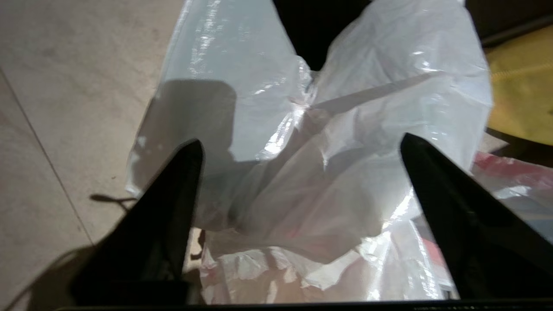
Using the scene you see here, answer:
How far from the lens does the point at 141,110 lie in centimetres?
49.0

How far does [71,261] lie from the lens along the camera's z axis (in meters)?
0.488

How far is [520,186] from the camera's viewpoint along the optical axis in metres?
0.249

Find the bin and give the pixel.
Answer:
(319, 26)

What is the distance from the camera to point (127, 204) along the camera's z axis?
0.500m

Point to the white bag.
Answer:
(345, 129)
